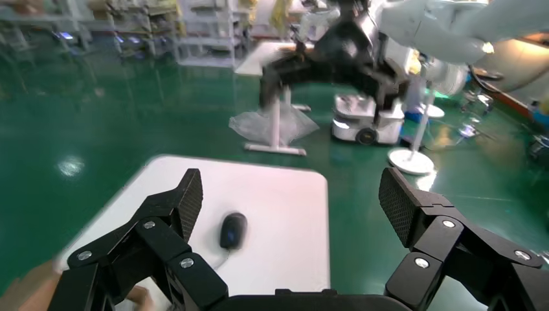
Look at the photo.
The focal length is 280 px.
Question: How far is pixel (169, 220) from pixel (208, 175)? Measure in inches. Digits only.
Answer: 22.9

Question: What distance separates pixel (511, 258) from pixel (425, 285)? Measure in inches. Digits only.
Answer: 1.4

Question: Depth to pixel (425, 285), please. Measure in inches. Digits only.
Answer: 3.0

